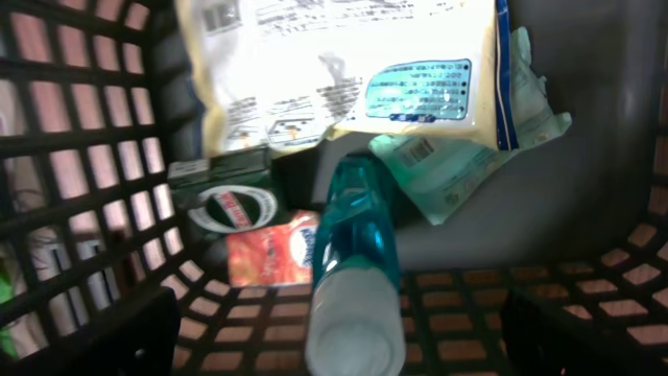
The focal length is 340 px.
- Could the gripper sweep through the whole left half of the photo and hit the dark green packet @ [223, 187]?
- Yes
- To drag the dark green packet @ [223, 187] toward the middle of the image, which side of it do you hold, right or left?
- Right
